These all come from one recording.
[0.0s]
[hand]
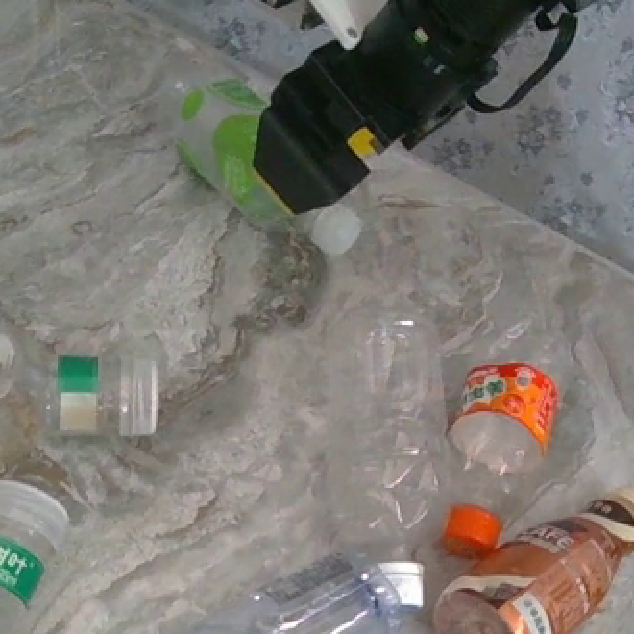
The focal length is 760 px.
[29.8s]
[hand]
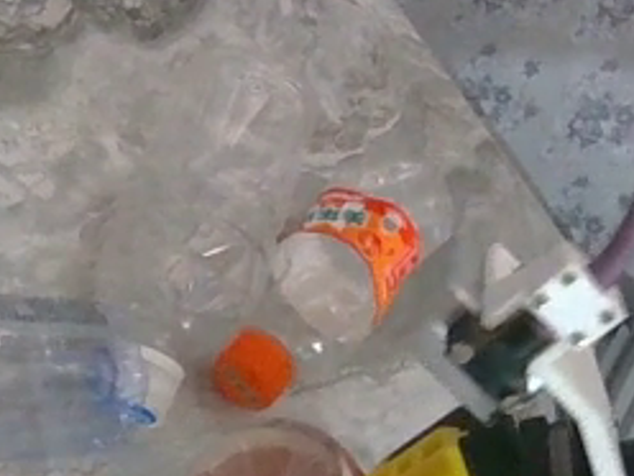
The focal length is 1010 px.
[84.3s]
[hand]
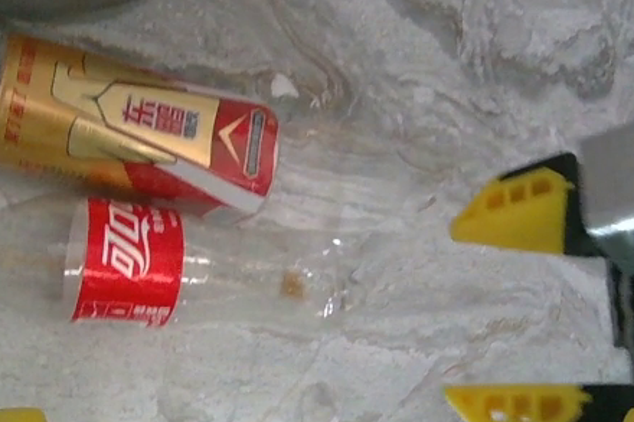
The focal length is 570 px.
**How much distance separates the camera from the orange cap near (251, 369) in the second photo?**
~40.7cm

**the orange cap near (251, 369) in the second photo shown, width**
~3.0cm

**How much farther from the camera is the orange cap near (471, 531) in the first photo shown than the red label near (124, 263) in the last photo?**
15.0cm

